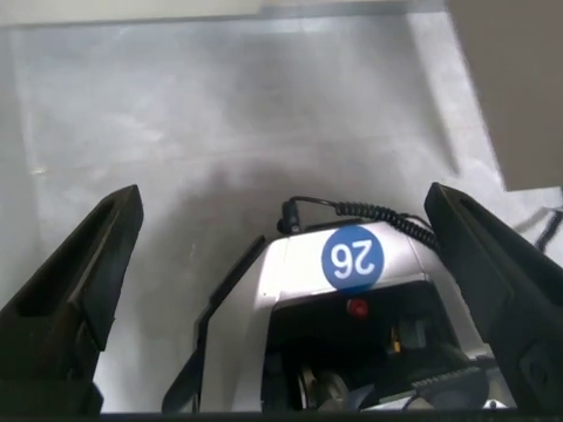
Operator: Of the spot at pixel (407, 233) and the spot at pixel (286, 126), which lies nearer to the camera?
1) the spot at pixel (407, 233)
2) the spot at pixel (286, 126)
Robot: 1)
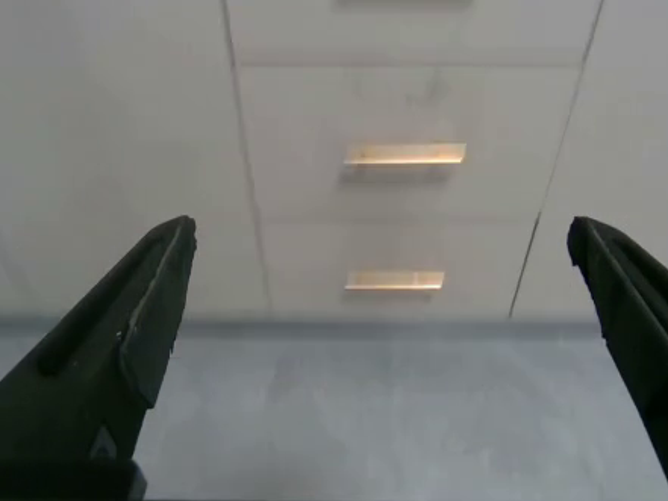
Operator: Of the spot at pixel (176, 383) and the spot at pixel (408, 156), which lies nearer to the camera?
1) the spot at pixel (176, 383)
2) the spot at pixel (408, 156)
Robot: 2)
